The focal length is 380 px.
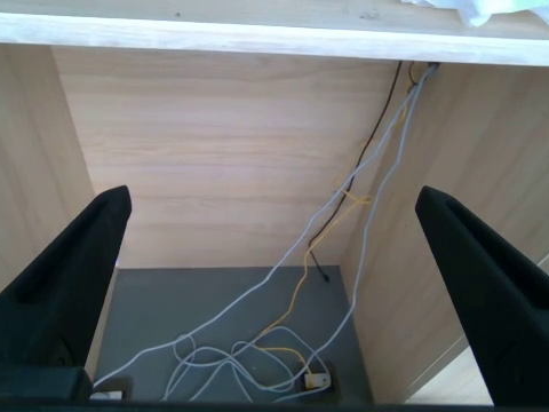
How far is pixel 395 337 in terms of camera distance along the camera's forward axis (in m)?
0.918

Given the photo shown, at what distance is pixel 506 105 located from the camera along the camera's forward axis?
602 millimetres

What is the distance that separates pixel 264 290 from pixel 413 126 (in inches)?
25.06

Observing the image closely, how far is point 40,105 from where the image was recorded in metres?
0.662

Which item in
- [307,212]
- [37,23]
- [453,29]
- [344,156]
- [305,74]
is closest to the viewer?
[37,23]

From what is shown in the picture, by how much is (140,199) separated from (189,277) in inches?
12.34

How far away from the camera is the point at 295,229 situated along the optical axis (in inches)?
44.70

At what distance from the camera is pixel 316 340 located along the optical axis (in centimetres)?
109.7

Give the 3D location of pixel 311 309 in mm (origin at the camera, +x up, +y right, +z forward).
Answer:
(-313, 110, 1153)

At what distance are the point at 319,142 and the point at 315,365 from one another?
0.602m

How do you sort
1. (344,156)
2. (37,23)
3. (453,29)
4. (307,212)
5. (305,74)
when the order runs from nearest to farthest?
(37,23) → (453,29) → (305,74) → (344,156) → (307,212)

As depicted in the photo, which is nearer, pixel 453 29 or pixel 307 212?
pixel 453 29

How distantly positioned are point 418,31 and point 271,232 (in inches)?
35.49

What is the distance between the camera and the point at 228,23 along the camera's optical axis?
0.237 m

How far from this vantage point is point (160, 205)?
101.0 cm

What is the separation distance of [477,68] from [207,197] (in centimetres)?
65.3

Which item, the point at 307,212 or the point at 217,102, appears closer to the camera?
the point at 217,102

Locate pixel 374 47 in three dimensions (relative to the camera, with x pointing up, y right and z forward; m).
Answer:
(0.102, 0.064, 0.255)

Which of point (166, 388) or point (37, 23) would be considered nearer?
point (37, 23)

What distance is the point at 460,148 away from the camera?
699 millimetres

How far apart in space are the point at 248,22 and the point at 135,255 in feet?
3.357

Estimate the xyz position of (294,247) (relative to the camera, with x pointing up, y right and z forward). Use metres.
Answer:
(-0.130, 0.060, 1.180)

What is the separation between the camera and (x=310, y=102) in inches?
33.45
